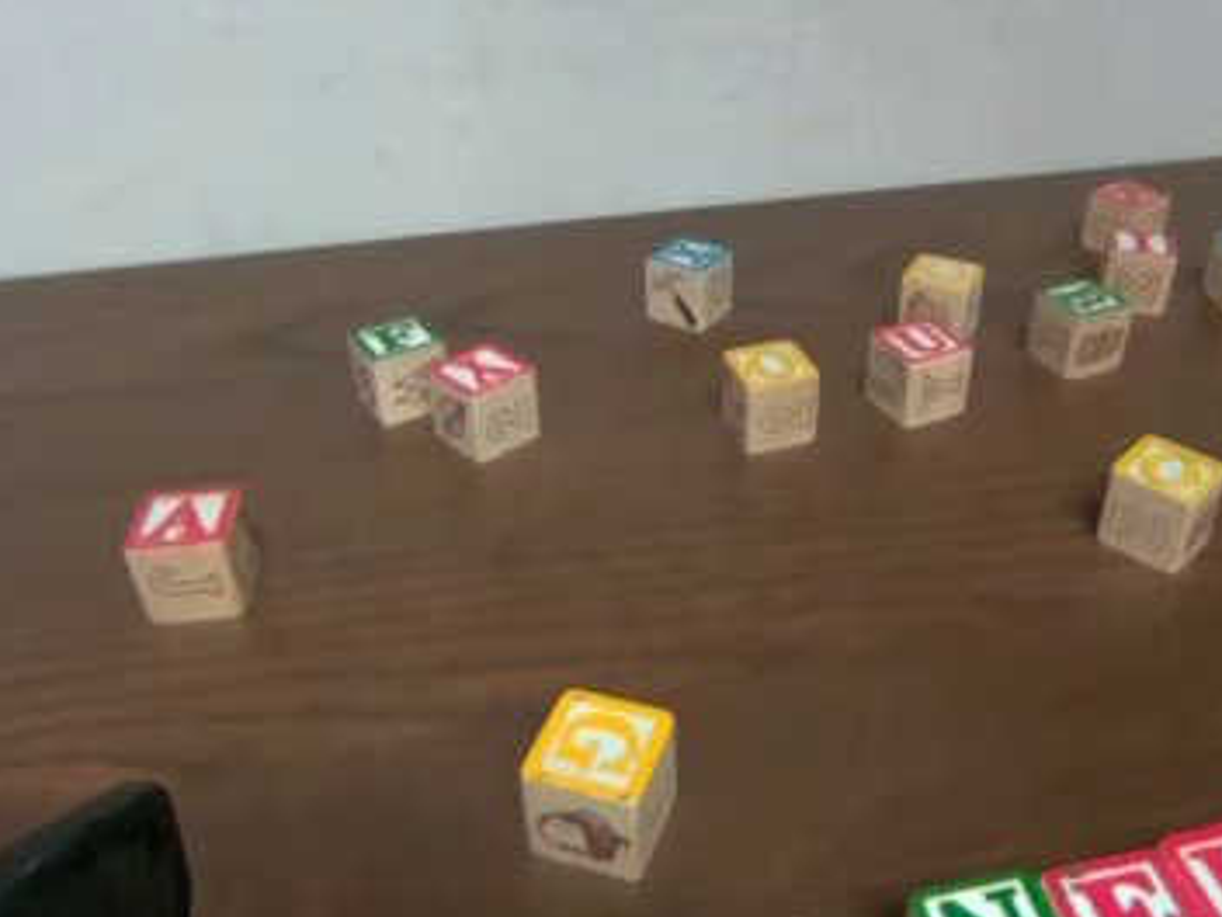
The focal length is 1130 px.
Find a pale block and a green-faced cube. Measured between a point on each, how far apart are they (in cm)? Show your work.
Pale block: pixel (189, 547), depth ~ 34.0 cm
Green-faced cube: pixel (397, 349), depth ~ 44.1 cm
Difference across the image ~ 7.7 cm
Depth difference = 44.1 - 34.0 = 10.1 cm
Total distance = sqrt(difference across the image**2 + depth difference**2) = sqrt(7.7**2 + 10.1**2) = 12.7 cm
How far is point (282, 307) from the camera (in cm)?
53.8
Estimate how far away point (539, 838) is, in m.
0.282
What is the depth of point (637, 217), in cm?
63.1
